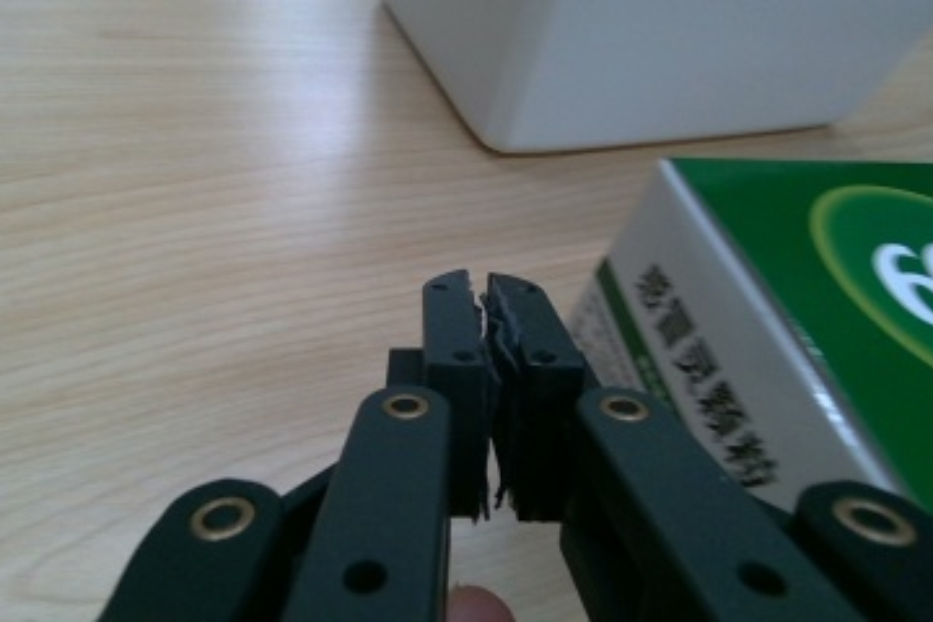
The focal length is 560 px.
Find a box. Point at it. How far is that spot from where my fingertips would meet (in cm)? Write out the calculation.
Where the fingertips would meet: at (470, 348), depth ~ 11.4 cm
Box: at (568, 73), depth ~ 20.1 cm
Ahead = object depth - fingertip depth = 20.1 - 11.4 = 8.7 cm
Right of the fingertips ~ 4.3 cm
Down from the fingertips ~ -9.3 cm
Distance = sqrt(ahead**2 + right**2 + down**2) = sqrt(8.7**2 + 4.3**2 + (-9.3)**2) = 13.4 cm
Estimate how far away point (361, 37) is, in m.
0.281
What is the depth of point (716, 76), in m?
0.226
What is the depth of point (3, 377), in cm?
14.1
